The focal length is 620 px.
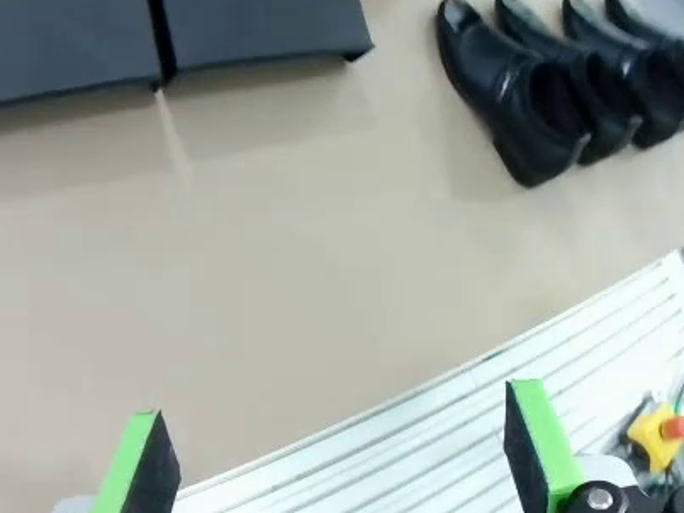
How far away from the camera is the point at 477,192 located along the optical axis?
27.27 inches

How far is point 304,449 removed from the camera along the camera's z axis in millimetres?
668

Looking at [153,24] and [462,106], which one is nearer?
[153,24]

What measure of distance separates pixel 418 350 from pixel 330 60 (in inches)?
13.18

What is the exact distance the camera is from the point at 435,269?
2.095ft

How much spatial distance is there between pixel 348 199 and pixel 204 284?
6.91 inches

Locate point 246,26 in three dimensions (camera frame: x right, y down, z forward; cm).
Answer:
(-9.1, -22.1, 56.0)

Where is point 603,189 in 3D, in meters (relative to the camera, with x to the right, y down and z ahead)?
(0.357, -0.089, 0.785)

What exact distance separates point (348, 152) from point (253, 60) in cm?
14.3

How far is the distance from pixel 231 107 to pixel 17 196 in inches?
9.09

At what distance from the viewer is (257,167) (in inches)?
23.53

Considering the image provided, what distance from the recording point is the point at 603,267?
2.418ft

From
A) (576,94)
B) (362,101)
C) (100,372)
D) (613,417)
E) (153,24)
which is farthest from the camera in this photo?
(613,417)

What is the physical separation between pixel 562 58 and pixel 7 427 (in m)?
0.739

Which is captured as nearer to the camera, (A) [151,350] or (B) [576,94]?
(A) [151,350]

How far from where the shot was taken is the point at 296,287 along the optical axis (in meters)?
0.574

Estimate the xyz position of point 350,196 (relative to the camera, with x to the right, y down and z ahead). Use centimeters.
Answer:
(0.9, -6.2, 62.8)

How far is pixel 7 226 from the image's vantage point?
48.7cm

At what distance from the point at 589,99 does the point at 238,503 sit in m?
0.630

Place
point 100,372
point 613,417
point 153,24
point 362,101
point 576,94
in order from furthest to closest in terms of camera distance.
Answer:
point 613,417 > point 576,94 > point 362,101 > point 153,24 > point 100,372

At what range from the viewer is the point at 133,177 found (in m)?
0.546

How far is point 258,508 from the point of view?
0.627 meters
